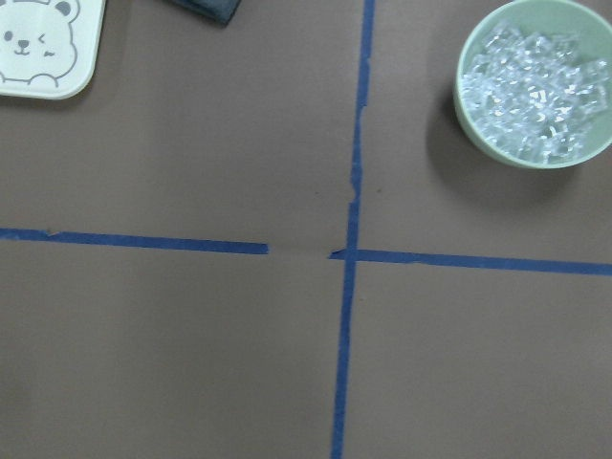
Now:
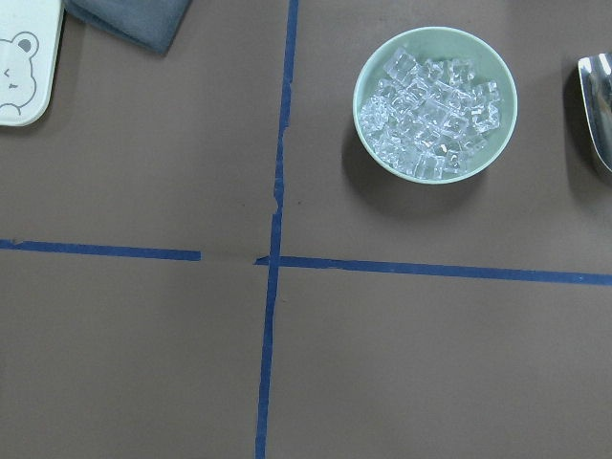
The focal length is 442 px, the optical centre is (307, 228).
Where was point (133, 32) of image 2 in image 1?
out of view
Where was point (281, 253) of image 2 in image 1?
[359, 246]
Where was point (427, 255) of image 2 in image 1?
[521, 250]
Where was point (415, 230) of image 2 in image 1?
[507, 223]
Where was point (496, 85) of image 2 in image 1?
[605, 64]
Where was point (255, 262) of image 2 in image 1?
[330, 256]
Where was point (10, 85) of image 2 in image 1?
[46, 53]
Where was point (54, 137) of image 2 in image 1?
[97, 112]
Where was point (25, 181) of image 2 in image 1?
[63, 162]
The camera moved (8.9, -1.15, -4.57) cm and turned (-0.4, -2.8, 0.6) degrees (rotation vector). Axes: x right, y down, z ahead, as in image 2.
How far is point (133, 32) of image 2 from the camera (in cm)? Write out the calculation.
Match in image 1: out of view, so can't triangulate
Estimated depth ≈ 44.2 cm
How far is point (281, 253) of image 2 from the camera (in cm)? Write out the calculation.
Match in image 1: (359, 246)
Lens distortion: small
Corrected for the turn = (359, 246) rotated by (0.4, 2.8, -0.6) degrees = (381, 242)
Shift in x = 381 - 281 = 100 px
Pixels from centre = 381 - 307 = 74 px
Depth = (focal length × move right - pixels from centre × move ahead) / shift = (442 × 8.9 - 74 × (-4.57)) / 100 = (3933.8 - (-338.18)) / 100 = 4271.98 / 100 = 42.7 cm
